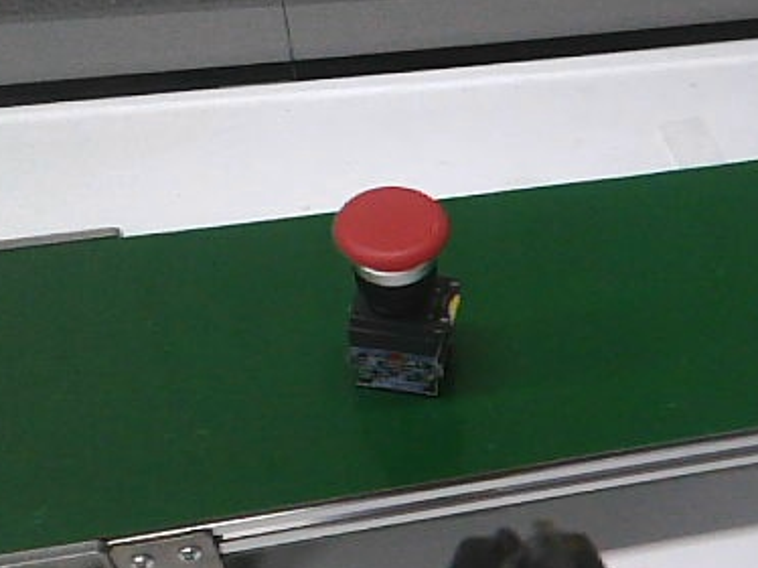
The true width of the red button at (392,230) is four centimetres.
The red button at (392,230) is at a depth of thirty-three centimetres.
